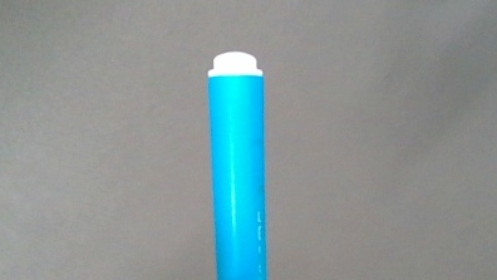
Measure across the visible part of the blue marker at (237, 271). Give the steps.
Physical size ≈ 1.4 cm
Opposite edges: (217, 272), (265, 271)
Size in the image = √((265 − 217)² + (272 − 271)²) = 48 px
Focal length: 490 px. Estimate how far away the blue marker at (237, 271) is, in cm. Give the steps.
Distance = focal length × physical size ÷ size in the image = 490 × 1.4 ÷ 48 = 14.3 cm
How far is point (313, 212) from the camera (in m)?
0.402
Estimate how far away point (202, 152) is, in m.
0.380
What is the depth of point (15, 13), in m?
0.342
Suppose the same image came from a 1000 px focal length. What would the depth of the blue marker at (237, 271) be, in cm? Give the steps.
Distance = focal length × physical size ÷ size in the image = 1000 × 1.4 ÷ 48 = 29.2 cm
